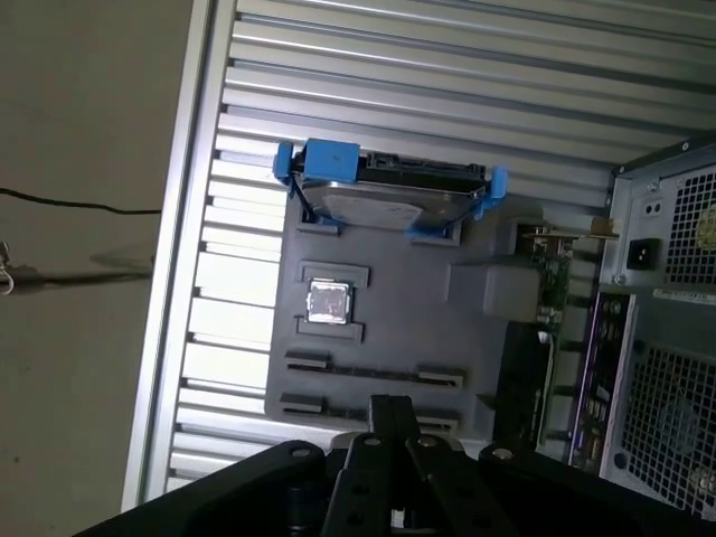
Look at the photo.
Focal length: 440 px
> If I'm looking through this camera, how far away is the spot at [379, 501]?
0.086 m
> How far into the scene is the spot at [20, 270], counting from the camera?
0.478 m
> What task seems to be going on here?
A robot gripper seems to be handling computer parts laid out on a tray, probably to assemble or take apart a computer.
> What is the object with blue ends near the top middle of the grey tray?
It looks like a hard drive held in a blue plastic bracket.
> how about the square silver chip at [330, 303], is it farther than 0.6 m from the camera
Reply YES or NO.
NO
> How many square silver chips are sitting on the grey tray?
Just one.
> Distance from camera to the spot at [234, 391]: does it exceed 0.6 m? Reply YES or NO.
NO
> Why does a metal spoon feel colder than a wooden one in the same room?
Metal conducts heat away from your hand faster than wood does.
